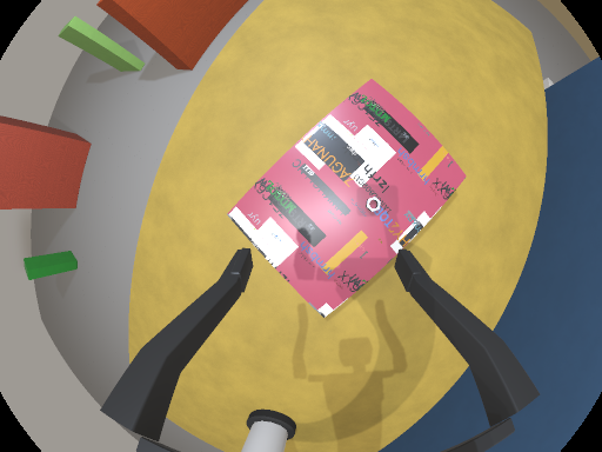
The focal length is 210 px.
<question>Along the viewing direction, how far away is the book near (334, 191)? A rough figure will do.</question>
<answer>The z-distance from the camera to the book near (334, 191) is 21 centimetres.</answer>
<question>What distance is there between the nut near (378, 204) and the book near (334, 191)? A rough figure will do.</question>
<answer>The straight-line distance between the nut near (378, 204) and the book near (334, 191) is 4 centimetres.</answer>
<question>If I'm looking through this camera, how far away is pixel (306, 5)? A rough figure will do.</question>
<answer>From where the picture was taken, pixel (306, 5) is about 23 centimetres away.</answer>
